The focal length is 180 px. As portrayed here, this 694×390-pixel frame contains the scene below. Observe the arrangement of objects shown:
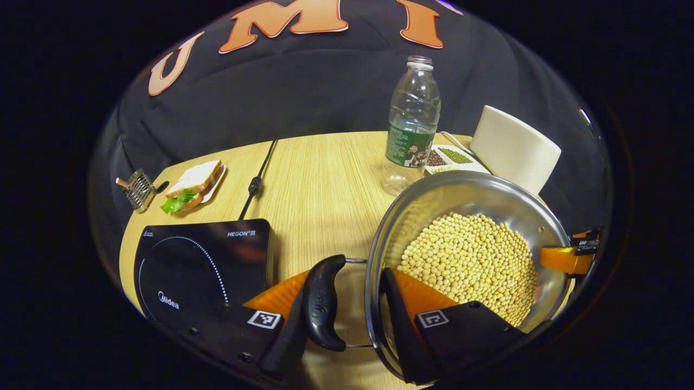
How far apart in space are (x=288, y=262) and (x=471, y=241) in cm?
22.9

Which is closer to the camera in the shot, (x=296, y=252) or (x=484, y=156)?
(x=296, y=252)

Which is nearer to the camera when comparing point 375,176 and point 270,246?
point 270,246

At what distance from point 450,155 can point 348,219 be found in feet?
0.95

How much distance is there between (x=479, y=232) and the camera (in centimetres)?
17.8

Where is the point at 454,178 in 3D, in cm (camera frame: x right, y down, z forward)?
(12.3, -2.3, 16.7)

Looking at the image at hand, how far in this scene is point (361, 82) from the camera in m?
0.33

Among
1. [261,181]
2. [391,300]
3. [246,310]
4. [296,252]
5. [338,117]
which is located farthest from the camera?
[338,117]

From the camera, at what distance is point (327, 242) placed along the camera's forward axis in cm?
19.9

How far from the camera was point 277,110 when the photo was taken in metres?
0.36

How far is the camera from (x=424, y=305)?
0.07 metres

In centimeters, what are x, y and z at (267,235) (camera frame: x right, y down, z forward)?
(-7.7, 4.4, 15.0)

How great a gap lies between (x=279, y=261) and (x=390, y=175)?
0.19m

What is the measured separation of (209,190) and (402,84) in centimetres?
36.8

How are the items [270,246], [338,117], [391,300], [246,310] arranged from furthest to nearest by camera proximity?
[338,117] > [270,246] > [391,300] > [246,310]

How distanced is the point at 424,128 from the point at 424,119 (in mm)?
13

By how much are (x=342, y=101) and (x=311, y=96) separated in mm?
78

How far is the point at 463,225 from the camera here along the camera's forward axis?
191 mm

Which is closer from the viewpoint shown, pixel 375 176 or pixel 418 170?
pixel 418 170

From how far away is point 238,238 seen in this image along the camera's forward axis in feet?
0.47

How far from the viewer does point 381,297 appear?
0.334 feet

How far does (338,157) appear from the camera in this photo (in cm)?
34.2

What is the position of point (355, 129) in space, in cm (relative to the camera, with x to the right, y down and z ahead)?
(2.4, -21.2, 44.4)
